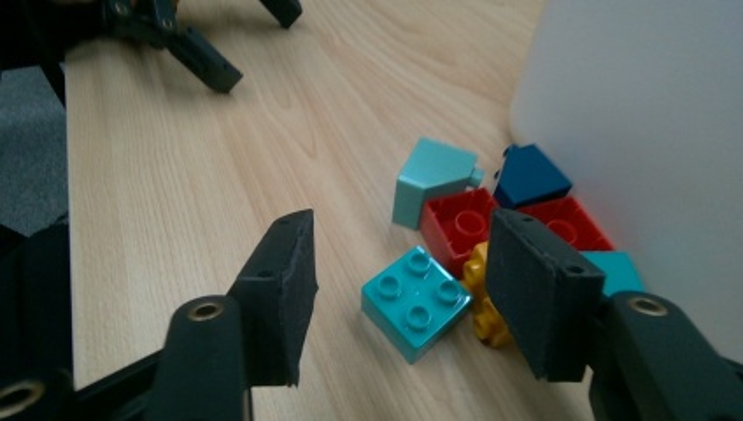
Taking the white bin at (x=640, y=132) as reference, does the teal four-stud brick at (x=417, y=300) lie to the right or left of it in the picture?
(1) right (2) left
(2)
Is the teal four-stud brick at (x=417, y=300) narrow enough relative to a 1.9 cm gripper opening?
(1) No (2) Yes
(1)
